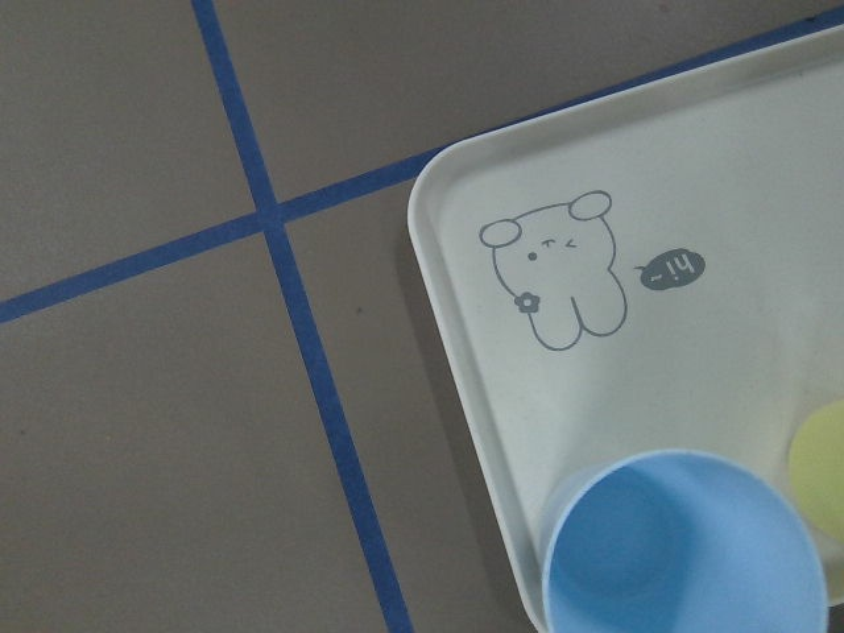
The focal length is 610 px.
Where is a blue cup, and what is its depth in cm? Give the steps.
Pixel: (686, 553)
Opposite edges: (551, 542), (811, 542)
Apparent span = 811 − 551 = 260 px
Real span ≈ 9.4 cm
Depth = focal length × real span ÷ apparent span = 610 × 9.4 ÷ 260 = 22.1 cm
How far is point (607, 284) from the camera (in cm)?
26.5
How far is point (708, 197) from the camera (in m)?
0.27
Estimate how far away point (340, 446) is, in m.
0.26
